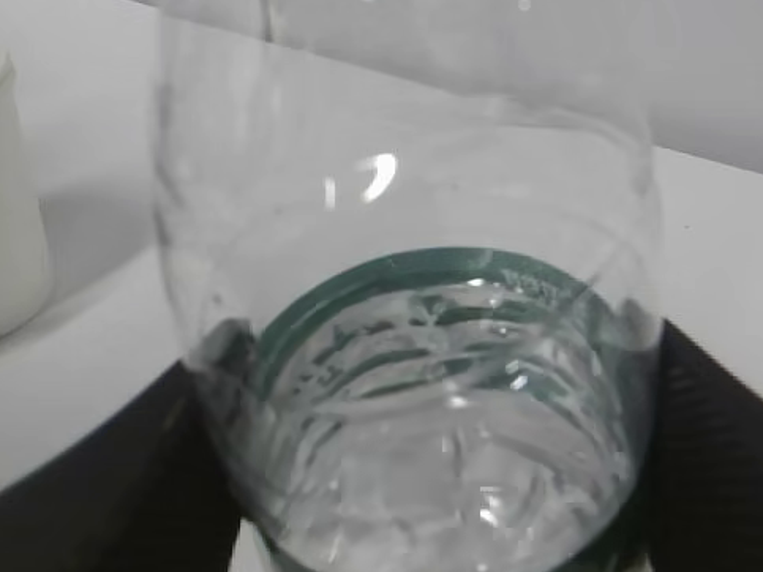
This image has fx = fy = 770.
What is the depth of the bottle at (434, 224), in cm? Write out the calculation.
Actual size ≈ 20.4 cm
Edges: (158, 224), (657, 224)
Apparent size = 657 - 158 = 499 px
Distance = focal length * actual size / apparent size = 770 * 20.4 / 499 = 31.5 cm
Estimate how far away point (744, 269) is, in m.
0.290
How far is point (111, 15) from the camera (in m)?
0.528
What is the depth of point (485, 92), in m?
0.398
